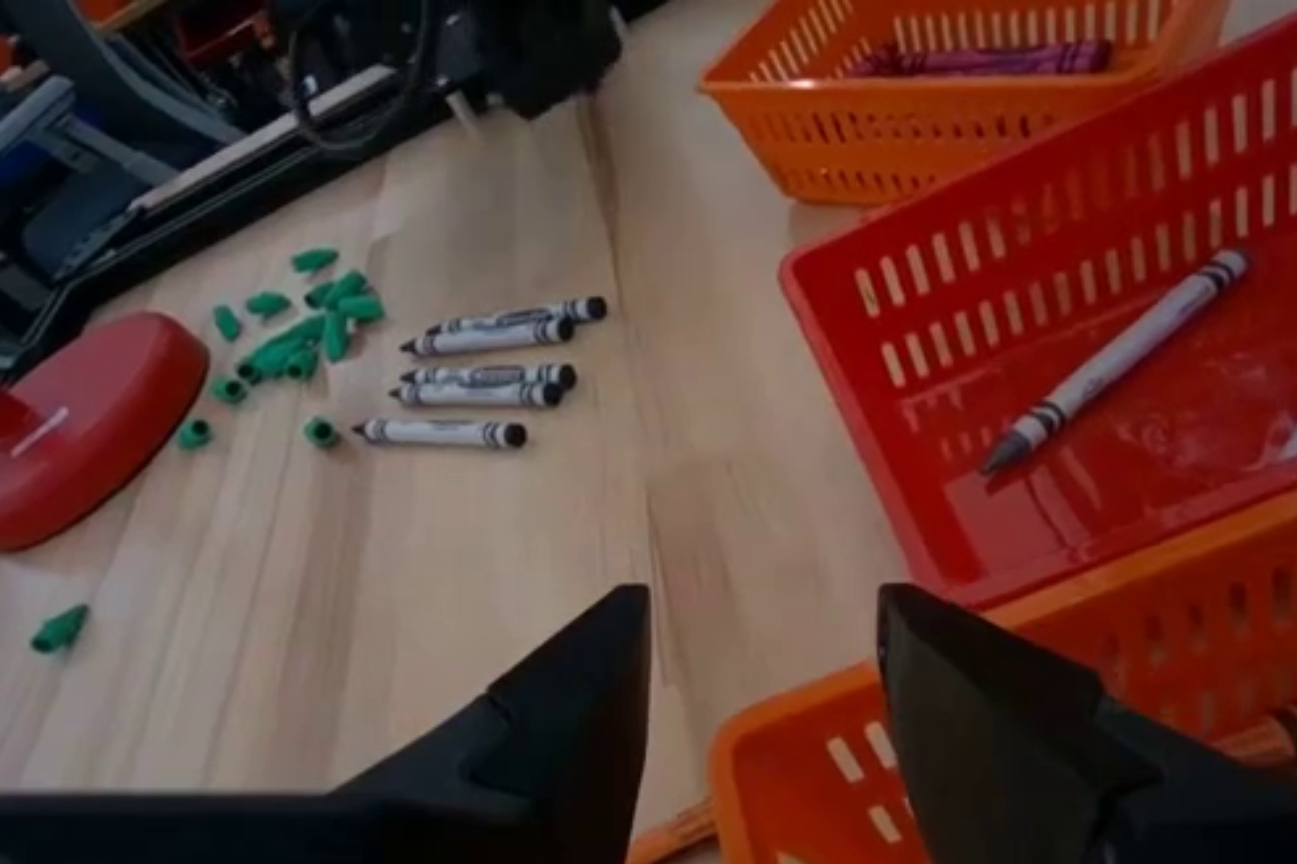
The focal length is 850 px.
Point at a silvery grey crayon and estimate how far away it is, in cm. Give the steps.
Position in the image: (1219, 274)
Edges: (983, 470), (1241, 254)
Size in the image = √((1241 - 983)² + (470 - 254)²) = 336 px
Physical size ≈ 8.9 cm
Distance from the camera = focal length × physical size / size in the image = 850 × 8.9 / 336 = 22.5 cm
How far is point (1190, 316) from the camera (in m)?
0.22
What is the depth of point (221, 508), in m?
0.36
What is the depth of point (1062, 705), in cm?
7.3
